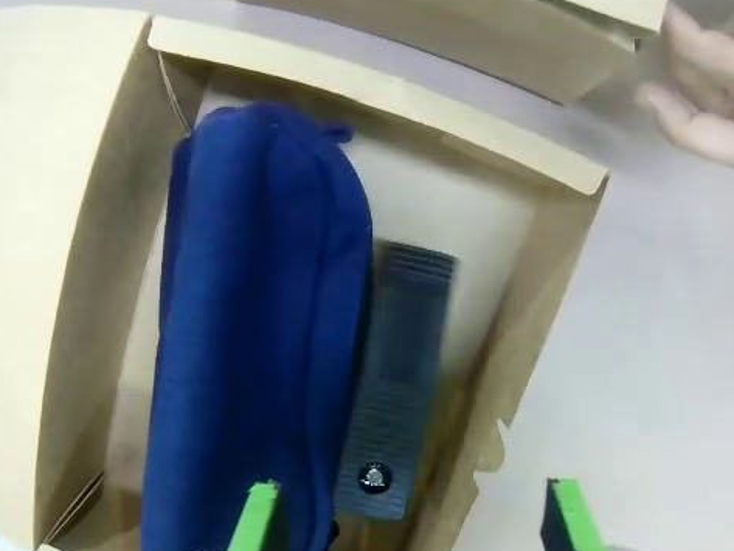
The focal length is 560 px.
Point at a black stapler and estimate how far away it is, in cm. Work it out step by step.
Pixel: (396, 388)
Opposite edges: (372, 518), (418, 247)
Size in the image = √((418 − 372)² + (518 − 247)²) = 275 px
Real size ≈ 12.9 cm
Depth = focal length × real size ÷ size in the image = 560 × 12.9 ÷ 275 = 26.3 cm
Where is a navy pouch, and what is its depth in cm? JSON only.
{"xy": [259, 334], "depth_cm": 22.3}
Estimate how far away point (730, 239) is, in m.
0.283
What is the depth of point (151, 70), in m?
0.195
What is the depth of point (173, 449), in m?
0.196
